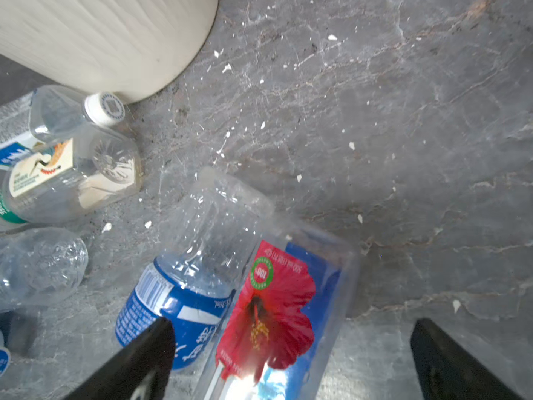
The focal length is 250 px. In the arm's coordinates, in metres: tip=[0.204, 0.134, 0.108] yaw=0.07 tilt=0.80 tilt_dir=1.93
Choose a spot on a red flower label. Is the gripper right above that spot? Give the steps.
Red flower label: pixel (268, 336)
Where the gripper would land: (312, 311)
Error right in the picture ≈ -0.023 m
Error up in the picture ≈ -0.011 m
Picture right, in the arm's axes = (cos(yaw), sin(yaw)) = (cos(0.07), sin(0.07)) = (0.998, 0.070)
Picture up, in the arm's axes = (-sin(yaw), cos(yaw)) = (-0.070, 0.998)
Move = error right × picture right + error up × picture up = -0.023 × (0.998, 0.070) + (-0.011) × (-0.070, 0.998) = (-0.022, -0.013) m
Goal = tip + move = (0.204, 0.134) + (-0.022, -0.013) = (0.182, 0.121) m
Length of the move = √((-0.022)² + (-0.013)²) = 0.026 m
Lined up (within 0.02 m)? 0.026 ≥ 0.02, so no
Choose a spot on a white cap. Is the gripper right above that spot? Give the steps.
White cap: pixel (103, 104)
Where the gripper would land: (312, 311)
Error right in the picture ≈ -0.205 m
Error up in the picture ≈ 0.162 m
Picture right, in the arm's axes = (cos(yaw), sin(yaw)) = (cos(0.07), sin(0.07)) = (0.998, 0.070)
Picture up, in the arm's axes = (-sin(yaw), cos(yaw)) = (-0.070, 0.998)
Move = error right × picture right + error up × picture up = -0.205 × (0.998, 0.070) + 0.162 × (-0.070, 0.998) = (-0.216, 0.147) m
Goal = tip + move = (0.204, 0.134) + (-0.216, 0.147) = (-0.012, 0.281) m
Length of the move = √((-0.216)² + 0.147²) = 0.261 m
Lined up (within 0.02 m)? 0.261 ≥ 0.02, so no
